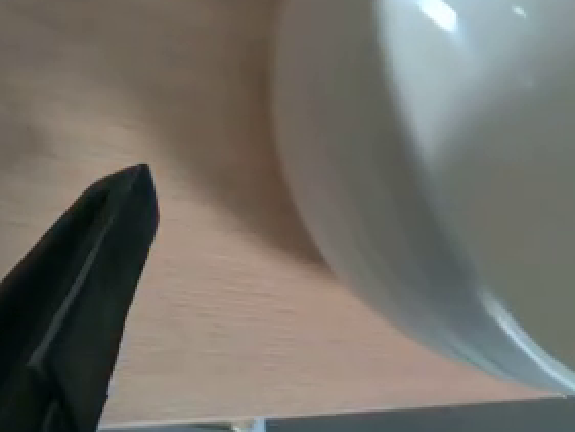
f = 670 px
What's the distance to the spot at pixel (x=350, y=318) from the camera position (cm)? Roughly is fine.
Its depth is about 18 cm.
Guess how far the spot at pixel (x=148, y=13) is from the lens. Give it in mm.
That's 151 mm.
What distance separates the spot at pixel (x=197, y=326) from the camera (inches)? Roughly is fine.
The spot at pixel (x=197, y=326) sits about 6 in away.
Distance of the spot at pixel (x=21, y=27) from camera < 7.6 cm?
no
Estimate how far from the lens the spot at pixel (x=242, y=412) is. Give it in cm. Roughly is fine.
Maybe 15 cm.
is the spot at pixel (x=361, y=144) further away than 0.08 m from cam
yes
